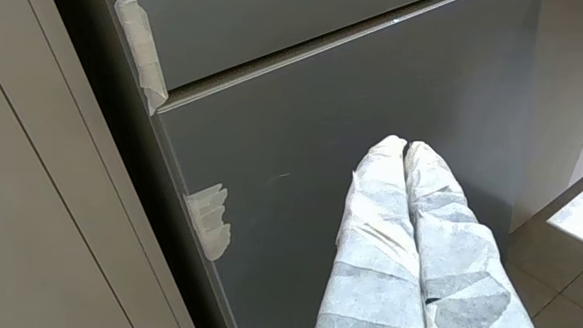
<question>Find the depth of the lowest grey fridge panel located at (360, 94). Answer in a sentence.</question>
<answer>The depth is 24.1 inches.</answer>
<question>Judge whether the point at (392, 26) lies more than 50 inches away from the camera.</question>
<answer>Nope.</answer>
<question>Is the point at (172, 268) set back farther from the camera than the point at (100, 241)?</question>
<answer>Yep.</answer>
